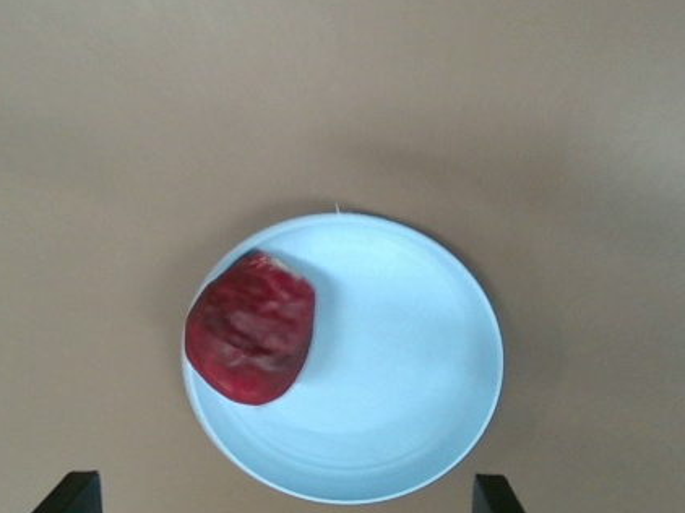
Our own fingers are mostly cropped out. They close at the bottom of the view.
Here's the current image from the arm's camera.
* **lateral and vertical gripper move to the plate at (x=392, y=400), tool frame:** right 5.3 centimeters / down 4.3 centimeters
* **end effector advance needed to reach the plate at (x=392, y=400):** 24.7 centimeters
